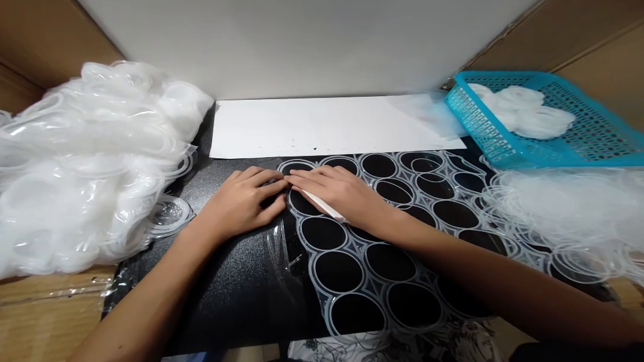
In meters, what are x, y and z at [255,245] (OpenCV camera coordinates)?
(-0.094, 0.119, 0.254)

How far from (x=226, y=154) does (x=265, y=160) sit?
0.229 ft

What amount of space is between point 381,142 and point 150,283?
43.2cm

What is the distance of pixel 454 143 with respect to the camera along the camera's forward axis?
1.383ft

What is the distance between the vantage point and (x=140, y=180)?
0.204 metres

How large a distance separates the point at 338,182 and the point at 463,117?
0.350 metres

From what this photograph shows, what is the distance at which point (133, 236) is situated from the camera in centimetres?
20.7

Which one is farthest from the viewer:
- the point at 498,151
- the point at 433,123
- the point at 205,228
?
the point at 433,123

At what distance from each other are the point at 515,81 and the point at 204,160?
0.647 m

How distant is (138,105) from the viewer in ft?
0.664

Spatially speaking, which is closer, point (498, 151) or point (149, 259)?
point (149, 259)

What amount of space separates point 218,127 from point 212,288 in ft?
1.094

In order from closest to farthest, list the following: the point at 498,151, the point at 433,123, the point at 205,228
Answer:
the point at 205,228
the point at 498,151
the point at 433,123

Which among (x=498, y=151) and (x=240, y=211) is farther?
(x=498, y=151)

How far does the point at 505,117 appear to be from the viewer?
429mm

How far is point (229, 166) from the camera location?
29.2 centimetres

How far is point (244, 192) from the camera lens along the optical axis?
8.43 inches

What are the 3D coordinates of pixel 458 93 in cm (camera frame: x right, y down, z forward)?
(26.1, -23.3, 42.2)

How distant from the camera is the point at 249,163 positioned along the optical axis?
30.2cm

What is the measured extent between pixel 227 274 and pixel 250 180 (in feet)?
0.539

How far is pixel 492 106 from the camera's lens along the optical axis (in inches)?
16.85

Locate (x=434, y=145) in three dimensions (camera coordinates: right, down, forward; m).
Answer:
(0.206, -0.091, 0.405)
